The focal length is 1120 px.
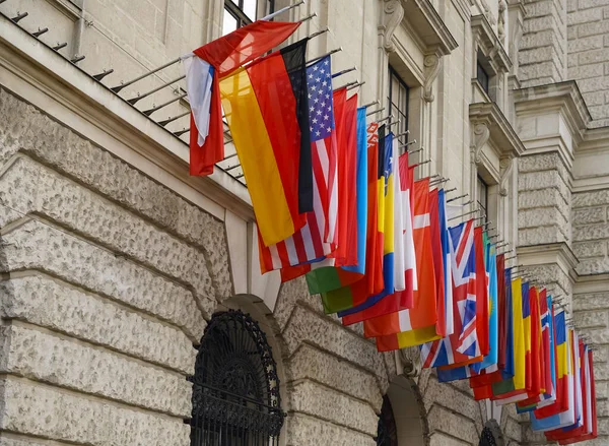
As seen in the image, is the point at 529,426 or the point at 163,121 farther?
the point at 529,426

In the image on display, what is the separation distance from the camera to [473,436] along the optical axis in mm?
20625

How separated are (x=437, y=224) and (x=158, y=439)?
6113mm

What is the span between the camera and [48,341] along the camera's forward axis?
9.88 m

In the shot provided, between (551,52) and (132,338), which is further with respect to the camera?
(551,52)

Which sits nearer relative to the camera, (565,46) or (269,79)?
(269,79)

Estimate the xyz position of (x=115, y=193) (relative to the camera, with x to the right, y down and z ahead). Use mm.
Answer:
(-1859, -289, 10977)

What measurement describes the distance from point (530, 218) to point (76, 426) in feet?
62.8

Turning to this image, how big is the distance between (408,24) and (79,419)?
1166 centimetres

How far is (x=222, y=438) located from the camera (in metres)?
13.2

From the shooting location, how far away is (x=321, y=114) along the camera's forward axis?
39.3ft

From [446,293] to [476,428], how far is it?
5987 mm

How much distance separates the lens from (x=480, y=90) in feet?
79.6

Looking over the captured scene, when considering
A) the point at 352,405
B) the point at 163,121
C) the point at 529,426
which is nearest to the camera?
the point at 163,121

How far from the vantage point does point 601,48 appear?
31.8 metres

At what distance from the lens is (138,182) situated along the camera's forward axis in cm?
1140

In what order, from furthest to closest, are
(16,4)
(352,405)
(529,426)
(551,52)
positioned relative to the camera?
(551,52)
(529,426)
(352,405)
(16,4)

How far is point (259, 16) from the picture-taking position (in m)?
15.0

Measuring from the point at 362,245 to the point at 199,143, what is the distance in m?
2.58

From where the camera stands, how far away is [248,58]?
1145 centimetres

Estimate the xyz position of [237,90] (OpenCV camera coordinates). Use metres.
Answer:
(-0.71, -1.39, 11.81)

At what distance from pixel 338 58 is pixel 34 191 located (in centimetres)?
757

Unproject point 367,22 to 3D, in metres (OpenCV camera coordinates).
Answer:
(1.03, -3.24, 18.12)
